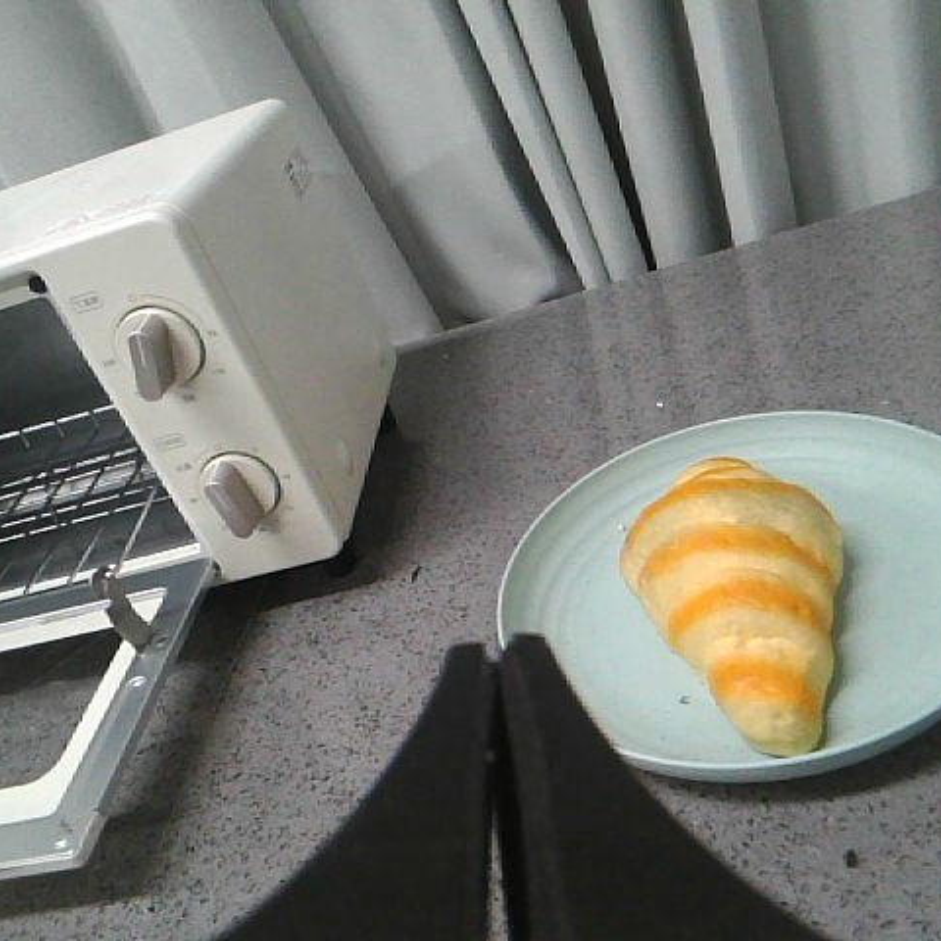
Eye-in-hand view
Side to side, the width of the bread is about 0.092m.
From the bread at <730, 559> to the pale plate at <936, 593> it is 0.078m.
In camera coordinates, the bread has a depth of 0.344m.
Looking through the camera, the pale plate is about 0.352m away.
